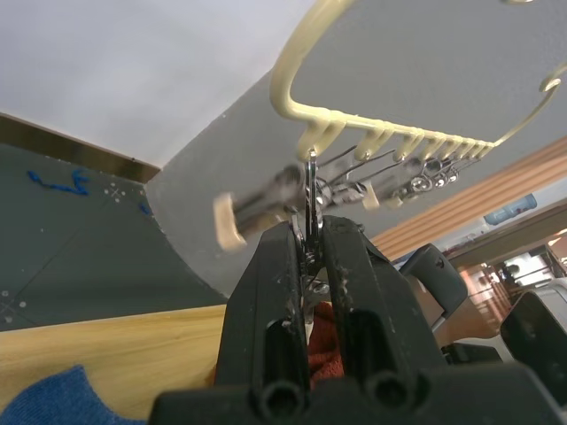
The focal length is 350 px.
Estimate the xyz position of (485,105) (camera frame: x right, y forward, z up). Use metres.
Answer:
(0.412, 0.720, 0.216)

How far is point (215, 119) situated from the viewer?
114.7cm

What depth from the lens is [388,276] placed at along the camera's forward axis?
0.242 feet

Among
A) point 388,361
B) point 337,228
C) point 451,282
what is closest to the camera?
point 388,361

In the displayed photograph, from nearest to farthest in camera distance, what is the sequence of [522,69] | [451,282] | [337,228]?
[337,228] → [451,282] → [522,69]

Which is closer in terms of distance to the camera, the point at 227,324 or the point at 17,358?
the point at 227,324

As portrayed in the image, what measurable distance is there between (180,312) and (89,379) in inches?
3.85

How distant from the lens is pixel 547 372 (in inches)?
4.75

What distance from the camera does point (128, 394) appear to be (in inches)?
9.93

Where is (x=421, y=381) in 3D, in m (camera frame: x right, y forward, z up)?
(0.020, 0.050, -0.025)

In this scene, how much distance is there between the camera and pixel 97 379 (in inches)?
9.49

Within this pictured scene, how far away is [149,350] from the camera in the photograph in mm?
284

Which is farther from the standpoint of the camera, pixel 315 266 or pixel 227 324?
pixel 315 266

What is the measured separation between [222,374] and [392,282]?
3.8 cm

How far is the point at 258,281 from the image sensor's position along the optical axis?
74mm

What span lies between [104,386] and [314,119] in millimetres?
249

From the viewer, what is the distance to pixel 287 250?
8.4 centimetres

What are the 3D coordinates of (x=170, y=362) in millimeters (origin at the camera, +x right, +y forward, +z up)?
(-98, 292, -129)

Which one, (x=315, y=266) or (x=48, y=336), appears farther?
(x=48, y=336)

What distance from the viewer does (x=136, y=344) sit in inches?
10.97

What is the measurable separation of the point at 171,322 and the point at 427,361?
0.961 ft
